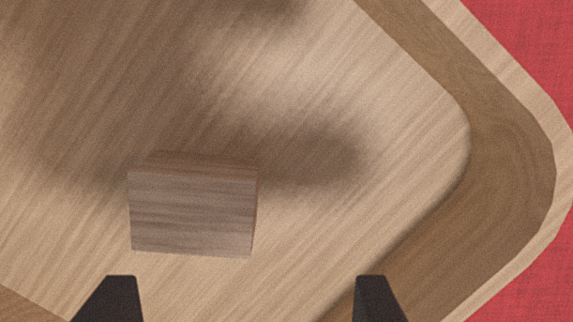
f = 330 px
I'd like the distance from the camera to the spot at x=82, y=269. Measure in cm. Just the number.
19.4

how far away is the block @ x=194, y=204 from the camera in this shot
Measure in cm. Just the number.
14.4

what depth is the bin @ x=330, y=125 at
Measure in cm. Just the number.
17.0

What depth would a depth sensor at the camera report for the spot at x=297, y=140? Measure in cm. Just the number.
17.2

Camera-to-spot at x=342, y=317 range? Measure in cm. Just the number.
19.2

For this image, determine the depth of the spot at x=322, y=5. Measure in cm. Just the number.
15.3

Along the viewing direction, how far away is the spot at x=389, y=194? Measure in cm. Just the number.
18.2

